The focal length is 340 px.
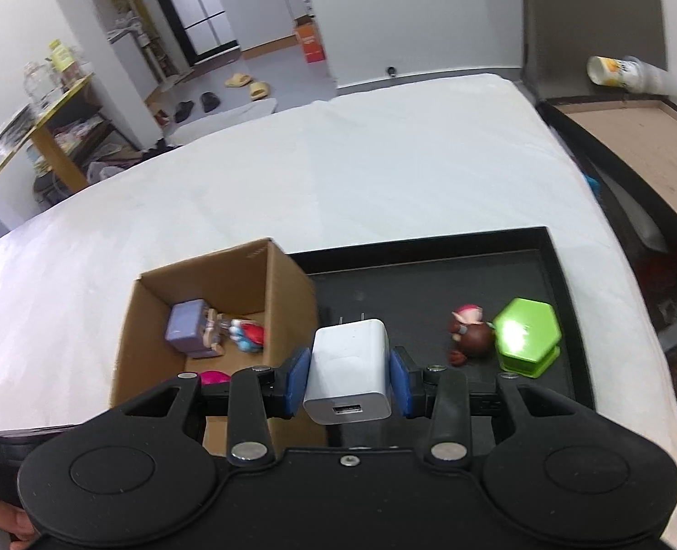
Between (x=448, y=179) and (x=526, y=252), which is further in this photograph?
(x=448, y=179)

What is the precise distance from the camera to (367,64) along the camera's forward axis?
134.4 cm

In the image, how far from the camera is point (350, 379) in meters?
0.123

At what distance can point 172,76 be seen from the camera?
2.501m

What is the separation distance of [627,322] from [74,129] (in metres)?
2.049

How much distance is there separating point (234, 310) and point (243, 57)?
8.898ft

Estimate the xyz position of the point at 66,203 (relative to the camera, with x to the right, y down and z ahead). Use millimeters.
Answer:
(-764, -198, 716)

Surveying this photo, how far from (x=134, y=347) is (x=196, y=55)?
10.994 feet

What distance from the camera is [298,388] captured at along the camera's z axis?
110 mm

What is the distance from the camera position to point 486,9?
3.340 feet

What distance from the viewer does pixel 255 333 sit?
11.82 inches

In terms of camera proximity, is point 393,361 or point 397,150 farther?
point 397,150

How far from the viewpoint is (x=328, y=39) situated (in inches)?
49.37

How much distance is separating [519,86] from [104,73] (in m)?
2.033

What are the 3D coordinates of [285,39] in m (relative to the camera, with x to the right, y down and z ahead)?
(-0.418, -1.782, 2.119)

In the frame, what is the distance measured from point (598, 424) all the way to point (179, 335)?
31.6cm

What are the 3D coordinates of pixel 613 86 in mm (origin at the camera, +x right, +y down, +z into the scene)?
(541, -376, 429)

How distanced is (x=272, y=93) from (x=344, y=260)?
5.608ft

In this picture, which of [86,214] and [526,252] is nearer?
[526,252]

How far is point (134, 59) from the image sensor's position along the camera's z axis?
6.710 ft

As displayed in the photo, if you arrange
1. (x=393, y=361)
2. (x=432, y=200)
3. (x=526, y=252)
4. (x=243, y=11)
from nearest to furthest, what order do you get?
(x=393, y=361) < (x=526, y=252) < (x=432, y=200) < (x=243, y=11)

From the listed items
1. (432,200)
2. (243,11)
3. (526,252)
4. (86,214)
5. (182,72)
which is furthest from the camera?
(182,72)

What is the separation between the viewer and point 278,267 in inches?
9.87
